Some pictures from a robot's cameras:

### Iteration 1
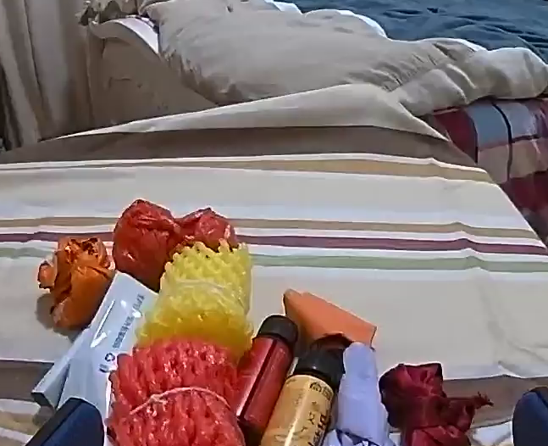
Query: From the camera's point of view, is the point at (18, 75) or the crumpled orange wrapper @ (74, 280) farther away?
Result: the point at (18, 75)

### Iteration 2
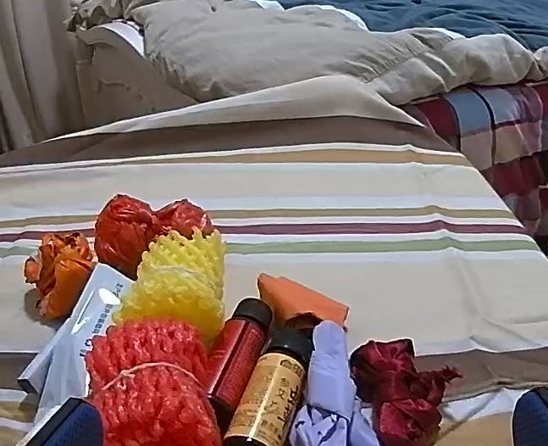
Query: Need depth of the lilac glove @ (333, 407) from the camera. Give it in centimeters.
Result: roughly 20.3 centimeters
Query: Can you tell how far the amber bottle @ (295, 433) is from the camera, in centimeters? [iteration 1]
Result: roughly 19.3 centimeters

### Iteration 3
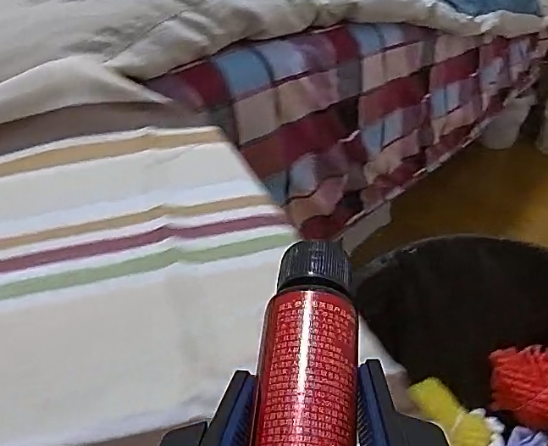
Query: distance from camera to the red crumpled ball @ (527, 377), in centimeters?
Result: roughly 36.5 centimeters
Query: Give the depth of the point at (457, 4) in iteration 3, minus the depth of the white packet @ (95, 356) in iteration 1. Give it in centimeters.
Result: 67.8 centimeters
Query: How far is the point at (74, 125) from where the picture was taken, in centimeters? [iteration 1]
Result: roughly 199.8 centimeters
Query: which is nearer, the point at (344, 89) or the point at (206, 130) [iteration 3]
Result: the point at (206, 130)
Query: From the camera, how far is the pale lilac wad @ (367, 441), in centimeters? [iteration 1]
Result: roughly 19.1 centimeters
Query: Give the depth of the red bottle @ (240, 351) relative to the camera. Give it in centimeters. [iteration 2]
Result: roughly 23.4 centimeters
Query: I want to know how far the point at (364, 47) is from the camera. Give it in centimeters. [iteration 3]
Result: roughly 75.4 centimeters
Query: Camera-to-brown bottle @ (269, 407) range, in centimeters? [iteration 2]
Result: roughly 20.4 centimeters
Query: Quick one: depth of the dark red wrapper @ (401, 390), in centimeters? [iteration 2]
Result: roughly 21.2 centimeters
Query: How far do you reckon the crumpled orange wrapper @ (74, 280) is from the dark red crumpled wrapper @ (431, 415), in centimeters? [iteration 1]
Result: roughly 19.1 centimeters
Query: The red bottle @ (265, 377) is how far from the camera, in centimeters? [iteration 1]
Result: roughly 22.1 centimeters
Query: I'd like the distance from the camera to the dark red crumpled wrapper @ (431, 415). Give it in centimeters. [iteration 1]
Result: roughly 20.2 centimeters
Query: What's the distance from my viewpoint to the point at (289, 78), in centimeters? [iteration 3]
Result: roughly 64.1 centimeters
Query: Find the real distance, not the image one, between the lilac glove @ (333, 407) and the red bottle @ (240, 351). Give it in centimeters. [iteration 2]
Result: roughly 5.3 centimeters
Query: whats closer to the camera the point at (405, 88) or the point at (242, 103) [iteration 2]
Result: the point at (242, 103)
